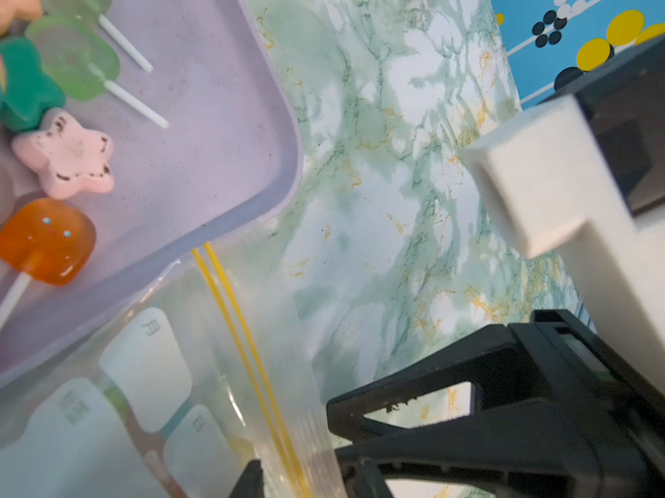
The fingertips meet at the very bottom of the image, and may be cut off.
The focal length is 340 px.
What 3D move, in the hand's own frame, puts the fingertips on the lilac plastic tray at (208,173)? 3.8 centimetres left / 6.4 centimetres up / 7.9 centimetres forward
